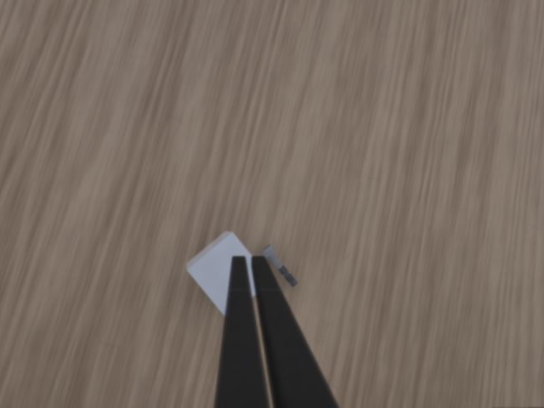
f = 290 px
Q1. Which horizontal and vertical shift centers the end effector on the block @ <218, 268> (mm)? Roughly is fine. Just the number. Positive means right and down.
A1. -14, 37

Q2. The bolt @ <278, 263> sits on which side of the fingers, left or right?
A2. right

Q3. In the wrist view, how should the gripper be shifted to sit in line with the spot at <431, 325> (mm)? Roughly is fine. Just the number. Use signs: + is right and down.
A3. 166, 113

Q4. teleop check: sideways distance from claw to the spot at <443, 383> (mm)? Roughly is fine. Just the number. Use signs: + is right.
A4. 174

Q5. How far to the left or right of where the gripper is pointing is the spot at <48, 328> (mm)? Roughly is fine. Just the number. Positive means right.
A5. -133

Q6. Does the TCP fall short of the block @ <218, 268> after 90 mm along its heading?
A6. No.

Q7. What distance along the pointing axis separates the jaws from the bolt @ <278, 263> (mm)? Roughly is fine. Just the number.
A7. 92

